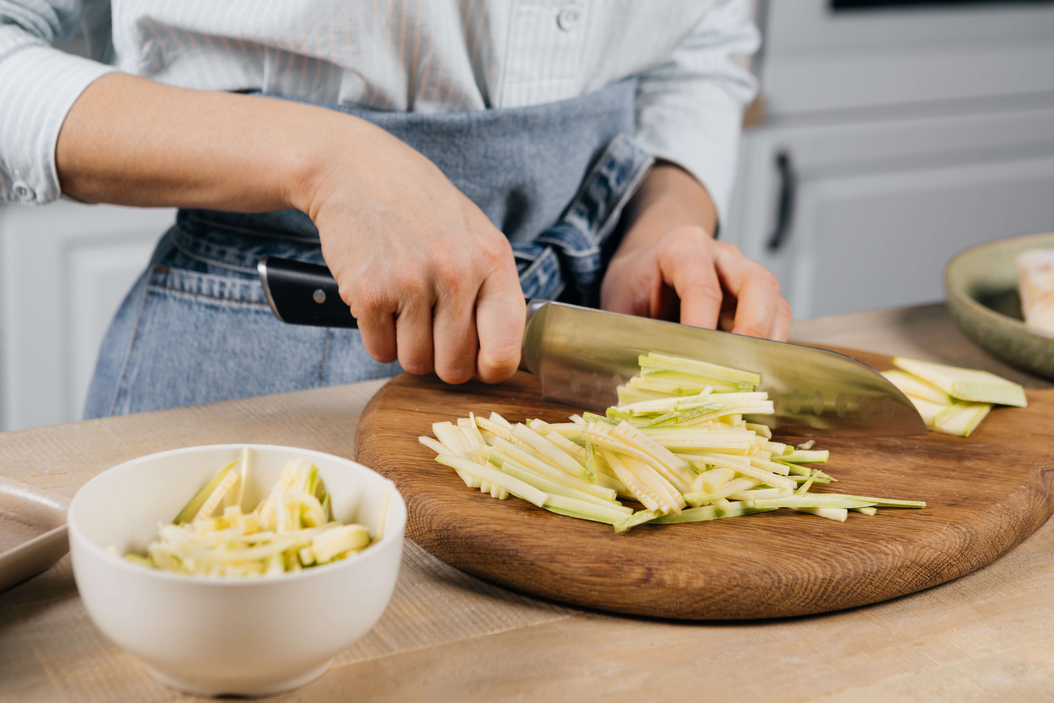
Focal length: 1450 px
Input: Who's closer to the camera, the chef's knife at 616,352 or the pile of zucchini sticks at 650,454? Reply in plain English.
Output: The pile of zucchini sticks, by the look of it.
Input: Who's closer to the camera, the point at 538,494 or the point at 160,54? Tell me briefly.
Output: The point at 538,494, by the look of it.
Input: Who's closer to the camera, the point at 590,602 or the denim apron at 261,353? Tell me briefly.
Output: The point at 590,602, by the look of it.
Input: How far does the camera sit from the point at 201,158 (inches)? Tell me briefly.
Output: Close to 27.7 inches.
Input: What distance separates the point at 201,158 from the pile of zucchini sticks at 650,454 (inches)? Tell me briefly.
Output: Somewhere around 10.4 inches.
